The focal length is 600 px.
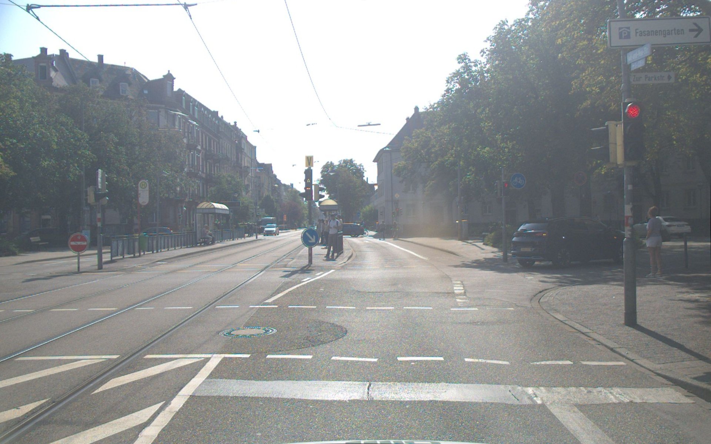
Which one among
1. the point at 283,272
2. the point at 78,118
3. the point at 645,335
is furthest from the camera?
the point at 78,118

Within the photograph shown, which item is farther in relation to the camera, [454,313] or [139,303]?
[139,303]

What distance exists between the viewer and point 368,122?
142ft

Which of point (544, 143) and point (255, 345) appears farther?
point (544, 143)

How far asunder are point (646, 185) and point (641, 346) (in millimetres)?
48459

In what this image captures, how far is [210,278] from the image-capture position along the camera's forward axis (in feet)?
54.8

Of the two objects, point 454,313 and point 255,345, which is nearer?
point 255,345

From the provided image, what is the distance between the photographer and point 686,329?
313 inches

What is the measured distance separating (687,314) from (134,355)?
7.85m

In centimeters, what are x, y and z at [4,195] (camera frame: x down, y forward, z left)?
(-138, 3784, 2259)

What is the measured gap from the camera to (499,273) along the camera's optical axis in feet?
56.4

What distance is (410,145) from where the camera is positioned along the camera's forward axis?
2708 inches

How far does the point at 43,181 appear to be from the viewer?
41.6 meters

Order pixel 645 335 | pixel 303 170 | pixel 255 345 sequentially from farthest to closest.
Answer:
pixel 303 170 > pixel 645 335 > pixel 255 345

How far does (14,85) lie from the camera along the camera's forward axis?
118ft

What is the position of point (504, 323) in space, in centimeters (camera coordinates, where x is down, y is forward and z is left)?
(152, 906, -216)

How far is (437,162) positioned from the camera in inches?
2254

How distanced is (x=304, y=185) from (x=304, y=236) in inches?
71.0

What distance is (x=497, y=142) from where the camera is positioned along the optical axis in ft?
90.3

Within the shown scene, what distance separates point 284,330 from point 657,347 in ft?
15.6

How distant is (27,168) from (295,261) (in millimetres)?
20172

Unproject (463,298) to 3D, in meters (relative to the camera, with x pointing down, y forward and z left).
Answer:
(1.54, 12.09, -2.05)

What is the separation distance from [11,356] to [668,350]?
771 centimetres
